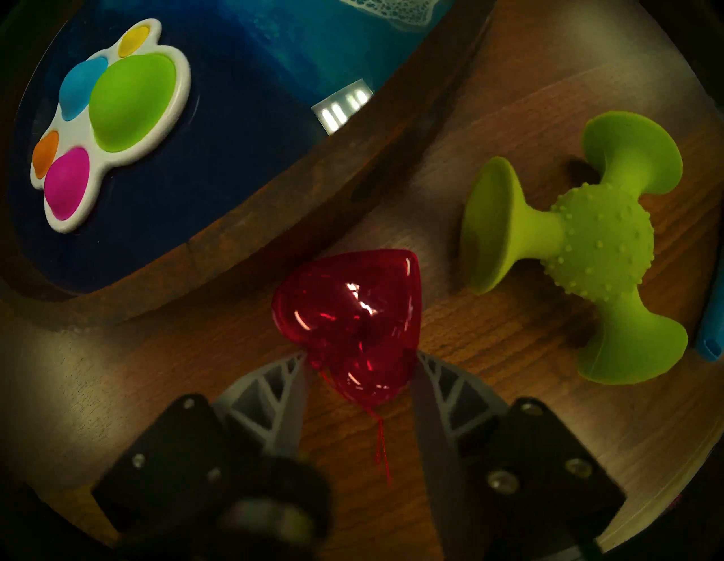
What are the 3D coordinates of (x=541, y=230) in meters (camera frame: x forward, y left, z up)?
(0.092, -0.064, 0.018)

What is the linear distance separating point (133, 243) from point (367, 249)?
117 mm

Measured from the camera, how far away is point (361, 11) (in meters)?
0.12

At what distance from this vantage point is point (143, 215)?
0.12 meters

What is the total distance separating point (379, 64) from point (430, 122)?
4.7cm

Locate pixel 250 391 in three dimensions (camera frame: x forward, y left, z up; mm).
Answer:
(86, 36, -35)

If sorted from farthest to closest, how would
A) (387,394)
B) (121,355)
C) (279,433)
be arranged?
(121,355) → (387,394) → (279,433)

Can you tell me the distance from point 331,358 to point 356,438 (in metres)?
0.05

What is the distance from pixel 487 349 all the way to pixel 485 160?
0.09 metres

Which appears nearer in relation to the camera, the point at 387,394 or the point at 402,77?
the point at 402,77

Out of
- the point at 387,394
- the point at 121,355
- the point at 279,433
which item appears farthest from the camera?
the point at 121,355

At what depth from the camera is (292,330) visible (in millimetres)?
116

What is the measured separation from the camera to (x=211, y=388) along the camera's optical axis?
0.436ft

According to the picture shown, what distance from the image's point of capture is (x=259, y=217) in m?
0.08

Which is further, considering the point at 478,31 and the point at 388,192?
the point at 388,192

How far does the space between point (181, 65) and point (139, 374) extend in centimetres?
16.7

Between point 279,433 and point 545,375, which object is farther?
point 545,375

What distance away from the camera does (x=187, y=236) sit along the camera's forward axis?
0.12m

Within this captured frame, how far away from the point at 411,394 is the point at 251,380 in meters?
0.07

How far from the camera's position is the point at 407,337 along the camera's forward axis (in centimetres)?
11.5

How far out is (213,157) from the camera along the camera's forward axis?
0.394 feet

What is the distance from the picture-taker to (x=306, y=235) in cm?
9.9

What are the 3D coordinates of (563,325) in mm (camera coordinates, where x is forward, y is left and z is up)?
(125, -99, -21)
